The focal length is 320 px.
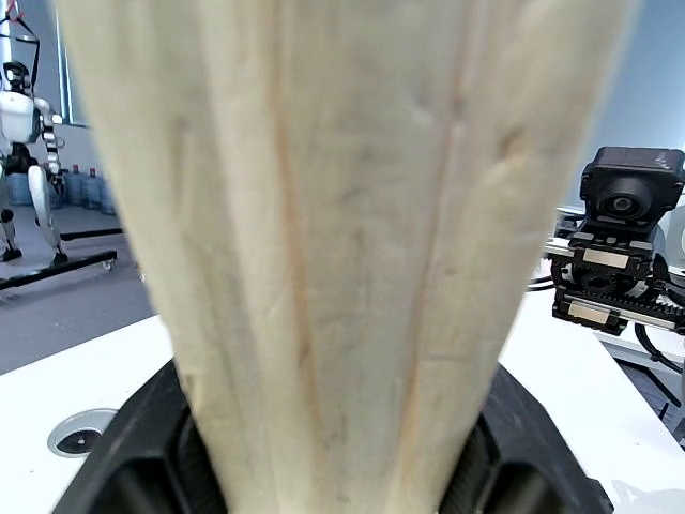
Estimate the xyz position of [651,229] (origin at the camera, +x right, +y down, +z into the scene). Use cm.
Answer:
(16.6, -2.7, 17.4)

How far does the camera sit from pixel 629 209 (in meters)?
0.168

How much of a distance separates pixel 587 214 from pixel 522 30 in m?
0.201

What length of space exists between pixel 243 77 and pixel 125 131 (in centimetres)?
1.5

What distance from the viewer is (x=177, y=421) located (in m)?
0.055

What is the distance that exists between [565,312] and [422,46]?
0.228 meters

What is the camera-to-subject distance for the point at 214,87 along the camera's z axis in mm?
35

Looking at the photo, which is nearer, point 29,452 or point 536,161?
point 536,161

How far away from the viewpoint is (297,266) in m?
0.043

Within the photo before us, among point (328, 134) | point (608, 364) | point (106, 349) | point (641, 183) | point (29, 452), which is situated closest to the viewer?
point (328, 134)

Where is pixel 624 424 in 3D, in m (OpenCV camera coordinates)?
(0.362, 0.184, 0.415)

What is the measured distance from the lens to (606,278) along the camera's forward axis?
7.56 inches

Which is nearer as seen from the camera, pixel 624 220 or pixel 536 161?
pixel 536 161

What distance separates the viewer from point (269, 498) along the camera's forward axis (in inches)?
2.53

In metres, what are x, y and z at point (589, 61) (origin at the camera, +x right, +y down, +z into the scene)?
(0.026, -0.023, 0.034)

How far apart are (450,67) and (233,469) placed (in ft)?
0.231

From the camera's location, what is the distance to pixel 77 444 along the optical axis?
268 millimetres

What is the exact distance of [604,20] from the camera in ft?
0.106

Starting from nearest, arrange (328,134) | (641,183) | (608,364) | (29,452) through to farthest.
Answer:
1. (328,134)
2. (641,183)
3. (29,452)
4. (608,364)

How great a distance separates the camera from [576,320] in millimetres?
206

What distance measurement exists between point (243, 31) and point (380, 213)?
0.93 inches

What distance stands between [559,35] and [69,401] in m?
0.419

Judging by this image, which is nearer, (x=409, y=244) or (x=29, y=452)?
(x=409, y=244)
